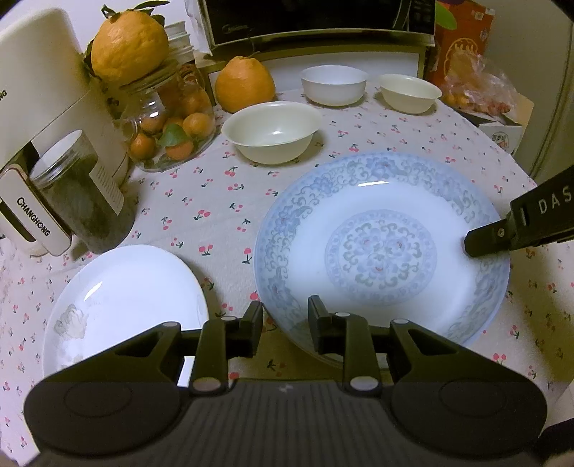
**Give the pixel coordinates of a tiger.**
no tiger in view

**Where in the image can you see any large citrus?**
(244, 84)

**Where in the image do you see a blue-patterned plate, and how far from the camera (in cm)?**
(380, 248), 19.5 centimeters

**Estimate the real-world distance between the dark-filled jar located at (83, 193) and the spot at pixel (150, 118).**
14.2 centimeters

